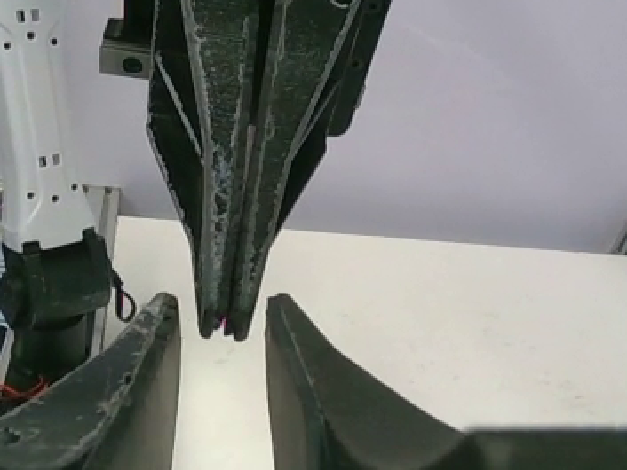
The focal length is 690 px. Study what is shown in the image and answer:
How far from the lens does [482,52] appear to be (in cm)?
84.1

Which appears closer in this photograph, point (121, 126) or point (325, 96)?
point (325, 96)

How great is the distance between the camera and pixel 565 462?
3.5 centimetres

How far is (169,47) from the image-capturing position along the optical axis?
0.574 feet

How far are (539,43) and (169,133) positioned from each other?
0.75 meters

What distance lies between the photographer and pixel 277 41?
14.7cm

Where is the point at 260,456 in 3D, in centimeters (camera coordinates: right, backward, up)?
(-4.5, -57.5, -18.5)

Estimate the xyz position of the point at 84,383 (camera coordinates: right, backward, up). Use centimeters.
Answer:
(-3.1, -9.1, -2.0)

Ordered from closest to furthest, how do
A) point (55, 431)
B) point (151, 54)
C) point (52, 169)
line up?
point (55, 431) → point (151, 54) → point (52, 169)

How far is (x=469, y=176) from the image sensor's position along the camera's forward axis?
0.94 meters

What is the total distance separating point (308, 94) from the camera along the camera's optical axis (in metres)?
0.15

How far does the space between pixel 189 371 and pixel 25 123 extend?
27.6cm

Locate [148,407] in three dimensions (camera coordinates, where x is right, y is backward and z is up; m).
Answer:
(-0.021, -0.087, -0.022)

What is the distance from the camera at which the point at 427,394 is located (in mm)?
681

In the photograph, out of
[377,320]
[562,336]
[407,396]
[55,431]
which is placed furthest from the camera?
[562,336]

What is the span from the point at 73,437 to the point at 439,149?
869mm

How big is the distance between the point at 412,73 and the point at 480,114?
10.9 cm

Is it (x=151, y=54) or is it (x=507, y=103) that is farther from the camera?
(x=507, y=103)

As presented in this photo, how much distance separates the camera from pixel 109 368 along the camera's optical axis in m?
0.10

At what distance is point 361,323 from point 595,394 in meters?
0.24

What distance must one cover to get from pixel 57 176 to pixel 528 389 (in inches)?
19.69

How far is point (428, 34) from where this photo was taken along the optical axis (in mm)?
817

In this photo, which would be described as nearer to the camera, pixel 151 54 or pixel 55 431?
pixel 55 431
